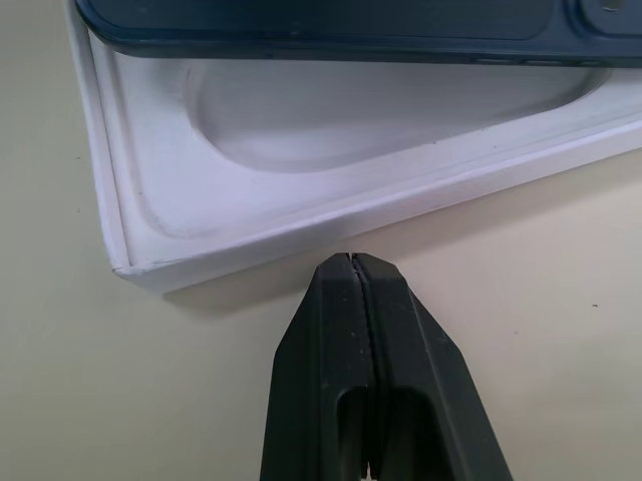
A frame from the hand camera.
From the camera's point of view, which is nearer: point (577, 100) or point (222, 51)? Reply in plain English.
Between point (222, 51) and point (577, 100), the nearer to the camera turns out to be point (222, 51).
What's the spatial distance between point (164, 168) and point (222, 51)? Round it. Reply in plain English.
Between point (164, 168) and point (222, 51), the distance is 0.03 m.
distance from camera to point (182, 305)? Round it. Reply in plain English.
Point (182, 305) lies at roughly 0.10 m from the camera.
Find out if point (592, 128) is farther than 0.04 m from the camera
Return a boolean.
true
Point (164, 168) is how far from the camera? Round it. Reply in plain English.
The z-distance from the camera to point (164, 168) is 0.10 m.
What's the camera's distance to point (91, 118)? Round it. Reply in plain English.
Measured from the camera, point (91, 118) is 0.09 m away.
